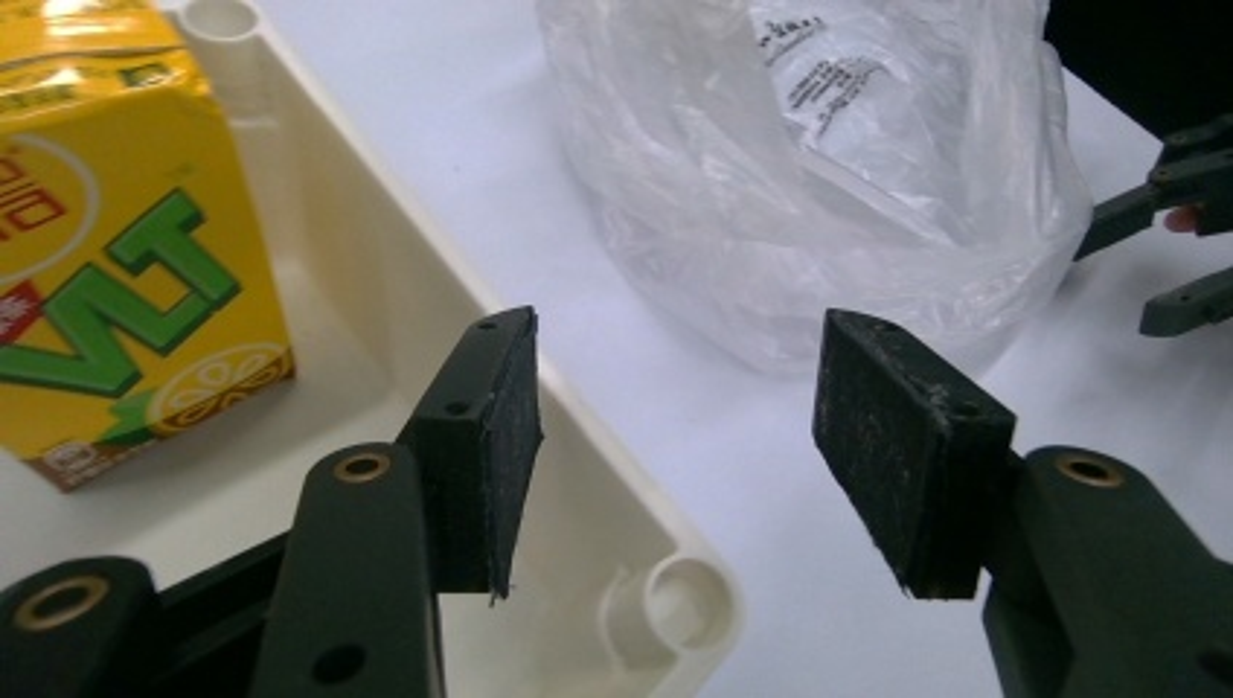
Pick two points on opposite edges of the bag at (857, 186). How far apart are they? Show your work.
True span: about 21.4 cm
Edges: (588, 186), (1083, 186)
Apparent span = 1083 - 588 = 495 px
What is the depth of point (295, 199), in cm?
18.6
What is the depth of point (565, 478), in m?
0.140
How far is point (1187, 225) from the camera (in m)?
0.308
